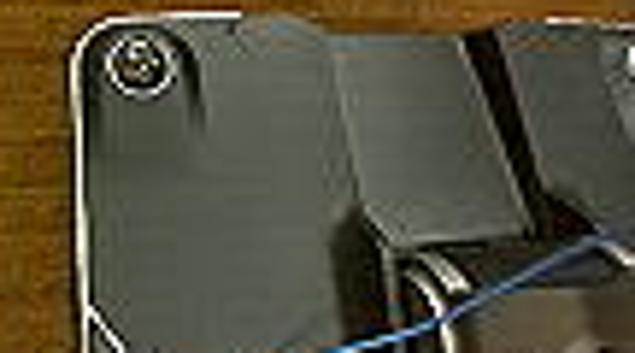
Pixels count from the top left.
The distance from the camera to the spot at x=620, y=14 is 0.966 metres.
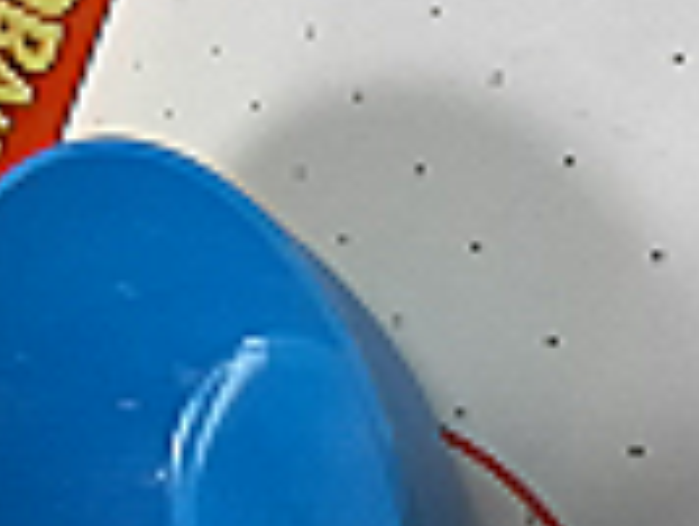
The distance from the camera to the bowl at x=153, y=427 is 0.188 metres.
